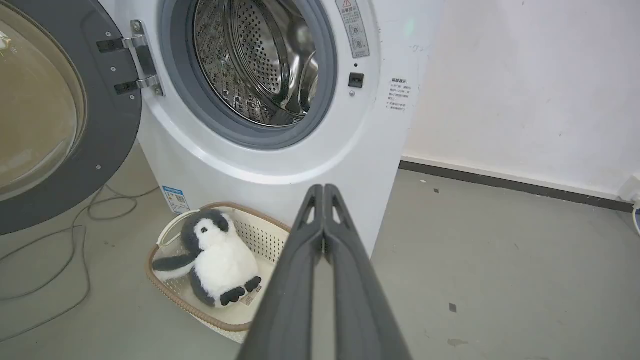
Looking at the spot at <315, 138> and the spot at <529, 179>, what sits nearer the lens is the spot at <315, 138>.
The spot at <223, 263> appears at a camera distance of 20.2 inches.
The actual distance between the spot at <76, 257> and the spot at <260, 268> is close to 20.8 inches.
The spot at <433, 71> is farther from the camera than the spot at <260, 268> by 5.2 inches.
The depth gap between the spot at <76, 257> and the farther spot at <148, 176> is 11.7 inches.
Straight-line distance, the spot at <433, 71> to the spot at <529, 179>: 22.2 inches.
